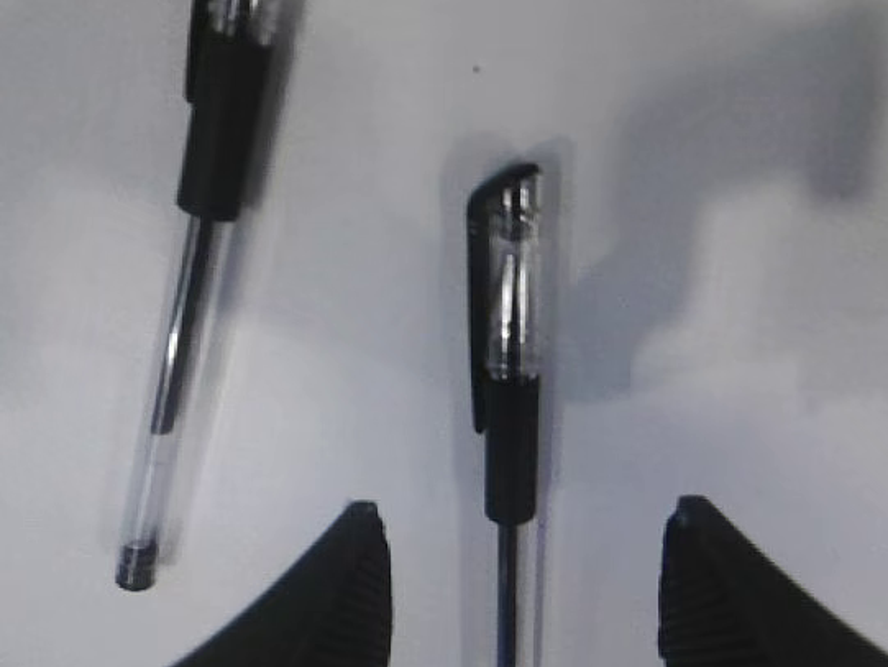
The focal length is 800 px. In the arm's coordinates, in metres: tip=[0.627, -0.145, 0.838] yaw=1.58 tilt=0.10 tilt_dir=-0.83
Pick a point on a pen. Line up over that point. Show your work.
Pen: pixel (232, 23)
Going straight down, the gripper lands at: (530, 412)
Offset right in the image: about -0.047 m
Offset up in the image: about 0.064 m
Image right, in the arm's axes = (cos(yaw), sin(yaw)) = (cos(1.58), sin(1.58)) = (-0.009, 1.000)
Image up, in the arm's axes = (-sin(yaw), cos(yaw)) = (-1.000, -0.009)
Move = offset right * image right + offset up * image up = -0.047 * (-0.009, 1.000) + 0.064 * (-1.000, -0.009) = (-0.064, -0.048) m
Target = tip + move = (0.627, -0.145) + (-0.064, -0.048) = (0.563, -0.193) m
Distance to move = sqrt((-0.064)^2 + (-0.048)^2) = 0.080 m
Lined up before moving (within 0.02 m)? 0.080 >= 0.02, so no
